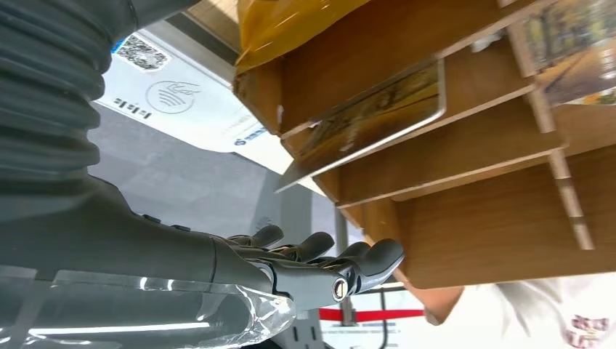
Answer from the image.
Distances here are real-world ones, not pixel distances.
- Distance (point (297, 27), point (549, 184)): 6.7 inches
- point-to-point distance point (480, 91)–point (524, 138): 1.2 inches
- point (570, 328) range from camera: 24.2 inches
